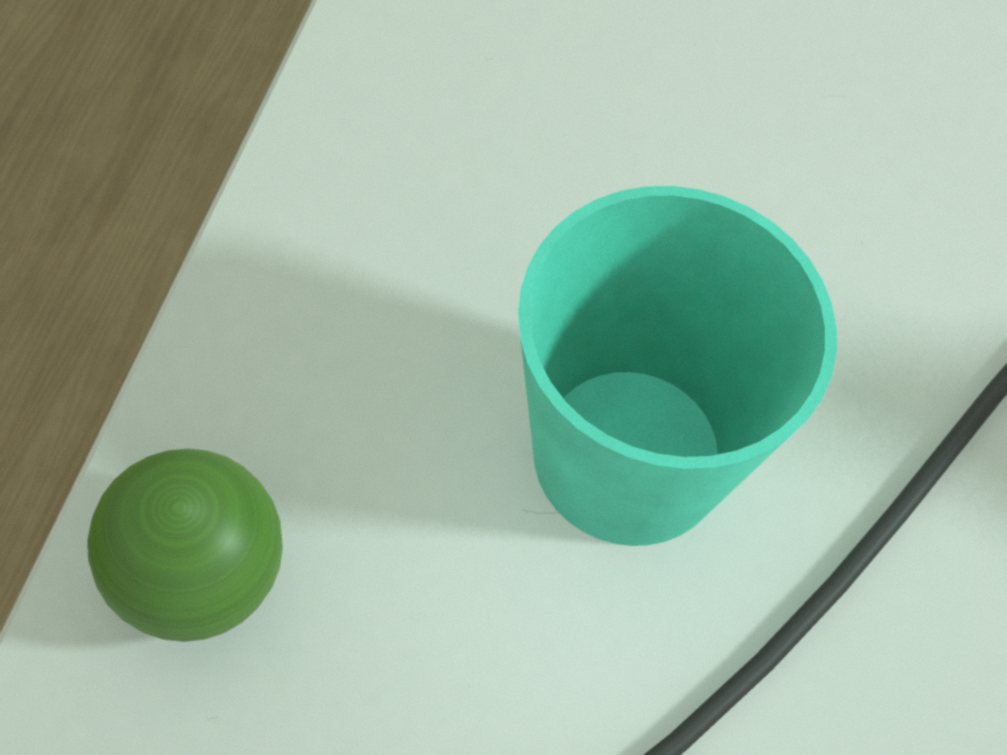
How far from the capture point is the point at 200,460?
0.44 metres

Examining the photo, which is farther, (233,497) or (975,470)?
(975,470)

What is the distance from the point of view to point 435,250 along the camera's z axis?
0.53 m

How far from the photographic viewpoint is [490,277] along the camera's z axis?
52.6 centimetres

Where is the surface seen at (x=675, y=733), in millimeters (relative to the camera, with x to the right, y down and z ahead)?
(45, 93, 461)

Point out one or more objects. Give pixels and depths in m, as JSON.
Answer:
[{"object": "ball", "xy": [185, 544], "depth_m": 0.429}]

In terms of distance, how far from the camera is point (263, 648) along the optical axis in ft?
1.53

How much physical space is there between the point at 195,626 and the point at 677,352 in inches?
6.14

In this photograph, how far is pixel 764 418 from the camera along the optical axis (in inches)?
18.35

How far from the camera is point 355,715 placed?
462 mm

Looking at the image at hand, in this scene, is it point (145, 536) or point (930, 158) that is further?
point (930, 158)

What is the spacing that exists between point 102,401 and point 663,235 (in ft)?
3.61

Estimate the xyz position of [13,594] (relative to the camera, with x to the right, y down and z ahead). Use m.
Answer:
(-0.392, 0.173, 1.408)

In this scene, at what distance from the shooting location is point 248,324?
0.51m

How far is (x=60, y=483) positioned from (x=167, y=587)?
1064 mm

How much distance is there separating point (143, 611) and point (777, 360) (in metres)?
0.17

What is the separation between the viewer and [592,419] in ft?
1.65

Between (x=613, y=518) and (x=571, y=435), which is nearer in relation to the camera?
(x=571, y=435)
